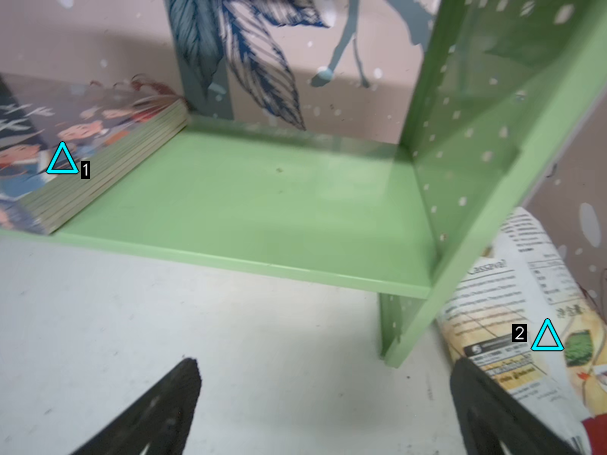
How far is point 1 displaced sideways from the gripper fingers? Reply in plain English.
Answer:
Maybe 17.6 cm left.
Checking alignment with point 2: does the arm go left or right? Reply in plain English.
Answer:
From what I can see, right.
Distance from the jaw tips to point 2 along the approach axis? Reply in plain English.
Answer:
It's 10.1 cm.
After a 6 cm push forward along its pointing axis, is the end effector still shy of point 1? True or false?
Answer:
True
